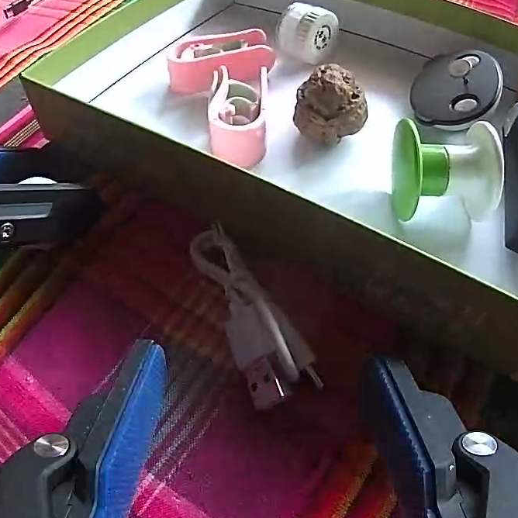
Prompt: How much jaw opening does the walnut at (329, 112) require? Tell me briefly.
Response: The estimated width of the walnut at (329, 112) is 2.7 centimetres.

